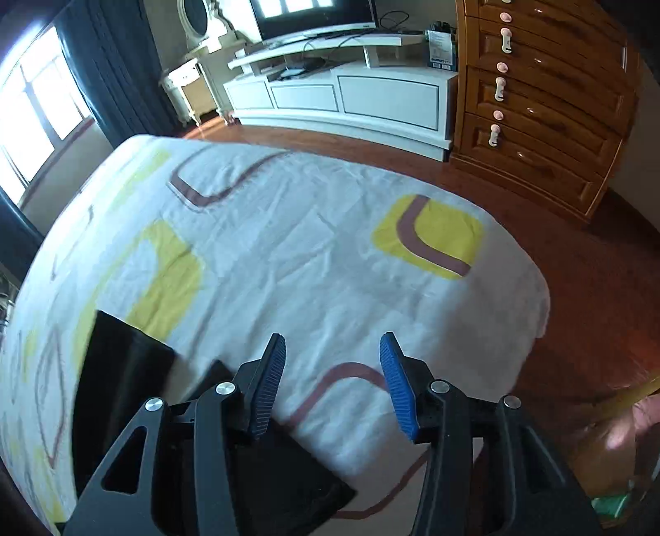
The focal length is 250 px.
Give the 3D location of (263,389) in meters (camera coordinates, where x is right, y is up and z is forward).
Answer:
(-0.024, -0.038, 0.079)

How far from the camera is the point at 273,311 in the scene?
0.630ft

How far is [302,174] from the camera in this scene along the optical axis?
284mm

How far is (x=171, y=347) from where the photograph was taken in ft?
0.620

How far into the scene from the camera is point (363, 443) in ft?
0.438

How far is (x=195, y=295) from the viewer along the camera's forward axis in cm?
21.5

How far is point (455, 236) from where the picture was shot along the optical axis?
0.198 m

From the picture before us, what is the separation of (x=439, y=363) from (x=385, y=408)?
4.6 centimetres

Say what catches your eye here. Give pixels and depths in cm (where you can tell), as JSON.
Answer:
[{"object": "pants", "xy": [124, 379]}, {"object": "white TV cabinet", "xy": [351, 95], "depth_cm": 92.7}, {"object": "wooden floor", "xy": [598, 297]}]

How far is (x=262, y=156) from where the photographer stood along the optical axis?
33.1 centimetres

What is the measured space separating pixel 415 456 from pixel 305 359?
0.101 meters

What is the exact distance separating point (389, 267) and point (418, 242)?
3.6 centimetres

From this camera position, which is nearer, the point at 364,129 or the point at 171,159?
the point at 171,159

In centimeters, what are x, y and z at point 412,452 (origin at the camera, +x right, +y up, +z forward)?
(5.1, -11.2, 12.7)

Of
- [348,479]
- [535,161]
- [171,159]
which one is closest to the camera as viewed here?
[348,479]

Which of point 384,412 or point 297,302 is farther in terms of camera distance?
point 297,302

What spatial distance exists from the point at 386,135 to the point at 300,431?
3.888 feet

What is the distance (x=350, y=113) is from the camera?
1022 millimetres
